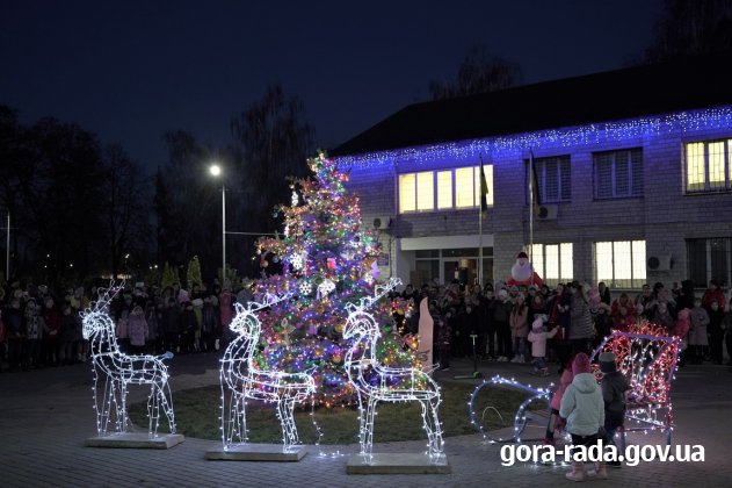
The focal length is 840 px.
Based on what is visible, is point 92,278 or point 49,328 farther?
point 92,278

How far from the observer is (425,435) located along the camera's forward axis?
1137 centimetres

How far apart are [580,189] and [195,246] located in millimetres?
30192

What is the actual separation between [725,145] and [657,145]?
6.85 feet

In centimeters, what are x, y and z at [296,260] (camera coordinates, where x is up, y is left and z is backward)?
(-28, 116, -1398)

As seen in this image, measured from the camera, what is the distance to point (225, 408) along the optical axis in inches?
540

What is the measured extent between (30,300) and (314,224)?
9767 millimetres

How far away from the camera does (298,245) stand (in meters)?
13.9

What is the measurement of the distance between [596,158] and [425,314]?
15066 mm

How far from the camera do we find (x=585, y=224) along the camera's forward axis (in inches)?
1136

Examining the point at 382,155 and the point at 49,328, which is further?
the point at 382,155

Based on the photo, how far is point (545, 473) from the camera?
29.6 ft

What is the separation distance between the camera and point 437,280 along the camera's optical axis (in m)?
33.0

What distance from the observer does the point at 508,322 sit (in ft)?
71.3

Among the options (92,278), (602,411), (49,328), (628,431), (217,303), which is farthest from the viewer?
(92,278)

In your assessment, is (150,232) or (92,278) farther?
(150,232)

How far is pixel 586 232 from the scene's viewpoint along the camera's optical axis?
28.8 m

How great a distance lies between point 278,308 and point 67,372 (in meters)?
8.24

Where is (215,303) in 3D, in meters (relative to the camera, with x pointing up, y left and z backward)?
(-1.78, 4.48, -24.94)

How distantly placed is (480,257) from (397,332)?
16.3 metres

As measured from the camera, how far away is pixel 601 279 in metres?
28.7

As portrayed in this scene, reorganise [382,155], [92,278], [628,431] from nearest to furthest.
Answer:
[628,431]
[382,155]
[92,278]

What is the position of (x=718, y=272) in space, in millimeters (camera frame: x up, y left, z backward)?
(-891, -11059, -26312)
